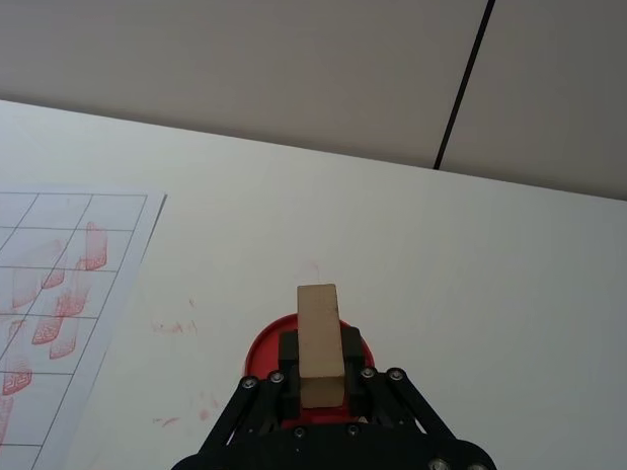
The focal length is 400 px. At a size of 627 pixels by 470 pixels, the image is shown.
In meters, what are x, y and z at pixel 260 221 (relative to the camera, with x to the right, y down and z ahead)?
(-0.040, -0.010, 0.300)

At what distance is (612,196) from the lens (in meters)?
0.332

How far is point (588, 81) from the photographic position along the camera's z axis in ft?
0.889

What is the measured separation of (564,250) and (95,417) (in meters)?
0.330

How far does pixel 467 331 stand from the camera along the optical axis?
25.8 cm

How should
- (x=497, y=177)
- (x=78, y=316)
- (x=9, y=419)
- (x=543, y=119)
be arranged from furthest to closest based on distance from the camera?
(x=497, y=177), (x=543, y=119), (x=78, y=316), (x=9, y=419)

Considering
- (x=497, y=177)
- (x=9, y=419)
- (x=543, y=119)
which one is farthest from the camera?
(x=497, y=177)

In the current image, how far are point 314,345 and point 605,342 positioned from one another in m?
0.209

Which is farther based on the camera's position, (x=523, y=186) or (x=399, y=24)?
(x=523, y=186)

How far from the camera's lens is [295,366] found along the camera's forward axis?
0.160 meters

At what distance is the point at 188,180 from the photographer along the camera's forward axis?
321 millimetres

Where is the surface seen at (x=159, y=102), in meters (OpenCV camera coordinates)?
(-0.138, -0.118, 0.355)

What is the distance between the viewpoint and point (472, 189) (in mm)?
324

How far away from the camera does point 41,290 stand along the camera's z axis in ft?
0.861

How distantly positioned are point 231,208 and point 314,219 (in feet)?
0.211

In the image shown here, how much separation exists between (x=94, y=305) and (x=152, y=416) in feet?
0.280

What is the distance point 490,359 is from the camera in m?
0.248

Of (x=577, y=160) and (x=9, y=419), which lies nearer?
(x=9, y=419)

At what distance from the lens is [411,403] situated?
0.139 meters

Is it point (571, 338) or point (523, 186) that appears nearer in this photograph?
point (571, 338)

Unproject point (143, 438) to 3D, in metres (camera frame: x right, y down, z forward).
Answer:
(-0.094, 0.112, 0.216)

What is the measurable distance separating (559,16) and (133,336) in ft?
1.090

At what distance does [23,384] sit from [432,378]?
0.242 metres
